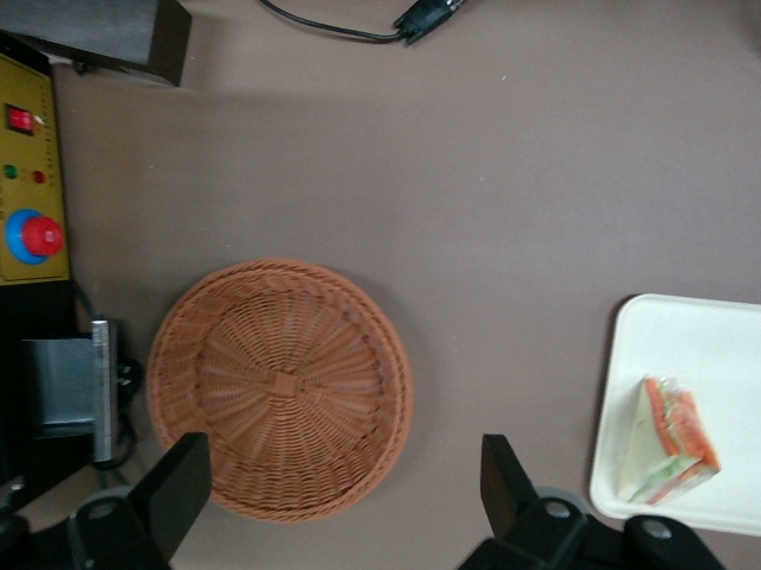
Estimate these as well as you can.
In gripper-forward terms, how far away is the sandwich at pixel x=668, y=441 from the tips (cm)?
26.9 centimeters.
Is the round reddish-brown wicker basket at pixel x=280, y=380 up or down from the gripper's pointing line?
Down.
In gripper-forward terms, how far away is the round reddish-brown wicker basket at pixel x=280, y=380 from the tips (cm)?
35.8 centimeters.
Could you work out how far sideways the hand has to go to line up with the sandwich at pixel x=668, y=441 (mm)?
296 millimeters right.
